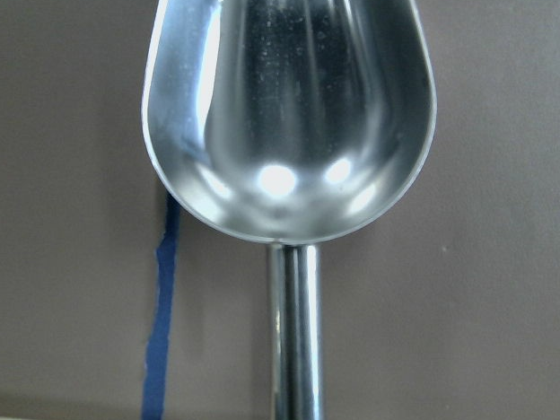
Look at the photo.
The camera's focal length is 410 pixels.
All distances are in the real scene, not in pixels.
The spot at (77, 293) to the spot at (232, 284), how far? 71 mm
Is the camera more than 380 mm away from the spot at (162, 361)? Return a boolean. false
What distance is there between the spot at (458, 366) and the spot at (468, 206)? 72 mm
